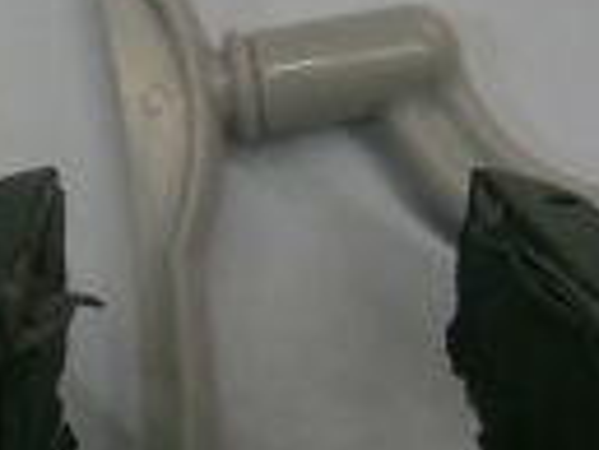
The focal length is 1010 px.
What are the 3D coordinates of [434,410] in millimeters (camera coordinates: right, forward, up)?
(16, 127, -23)

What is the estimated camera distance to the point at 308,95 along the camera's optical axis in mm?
123

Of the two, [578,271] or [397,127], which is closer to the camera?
[578,271]

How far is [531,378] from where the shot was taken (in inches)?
3.34

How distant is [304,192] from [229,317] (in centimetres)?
1.9

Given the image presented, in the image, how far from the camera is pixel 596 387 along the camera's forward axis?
0.074 meters

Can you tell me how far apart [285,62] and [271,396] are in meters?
0.041

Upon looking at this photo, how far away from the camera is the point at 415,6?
12.6 cm

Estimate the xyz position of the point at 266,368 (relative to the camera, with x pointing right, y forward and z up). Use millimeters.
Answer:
(-4, 128, -18)

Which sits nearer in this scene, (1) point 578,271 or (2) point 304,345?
(1) point 578,271

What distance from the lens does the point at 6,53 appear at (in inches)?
5.28

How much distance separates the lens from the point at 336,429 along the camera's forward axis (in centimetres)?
12.7

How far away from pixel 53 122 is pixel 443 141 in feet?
0.167

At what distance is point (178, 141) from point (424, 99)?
31 mm

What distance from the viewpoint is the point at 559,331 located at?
80mm

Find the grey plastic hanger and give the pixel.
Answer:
(183, 136)

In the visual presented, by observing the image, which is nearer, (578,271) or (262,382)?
(578,271)

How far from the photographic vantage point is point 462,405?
0.416 ft
